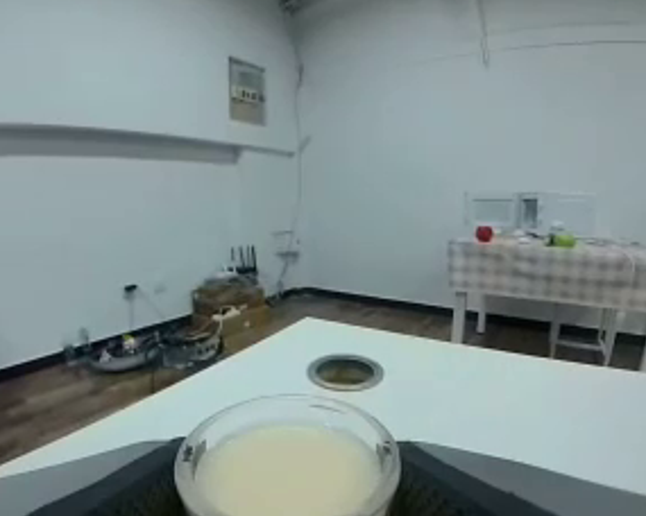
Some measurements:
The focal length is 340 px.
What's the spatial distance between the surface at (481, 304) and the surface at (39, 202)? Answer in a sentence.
The distance separating the surface at (481, 304) and the surface at (39, 202) is roughly 10.0 feet.

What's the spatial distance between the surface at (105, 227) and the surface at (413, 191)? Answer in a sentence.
The distance separating the surface at (105, 227) and the surface at (413, 191) is roughly 7.6 feet.

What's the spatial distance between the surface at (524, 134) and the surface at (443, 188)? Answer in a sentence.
The distance separating the surface at (524, 134) and the surface at (443, 188) is roughly 2.4 feet.

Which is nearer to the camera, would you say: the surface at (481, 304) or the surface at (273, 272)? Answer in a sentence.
Of the surface at (273, 272) and the surface at (481, 304), the one nearer the lens is the surface at (481, 304).

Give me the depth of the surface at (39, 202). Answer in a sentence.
The camera depth at the surface at (39, 202) is 5.2 feet.

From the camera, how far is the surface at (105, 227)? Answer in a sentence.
The estimated depth of the surface at (105, 227) from the camera is 6.3 feet.

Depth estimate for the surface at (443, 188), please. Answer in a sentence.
Along the camera's viewing axis, the surface at (443, 188) is 8.7 feet out.

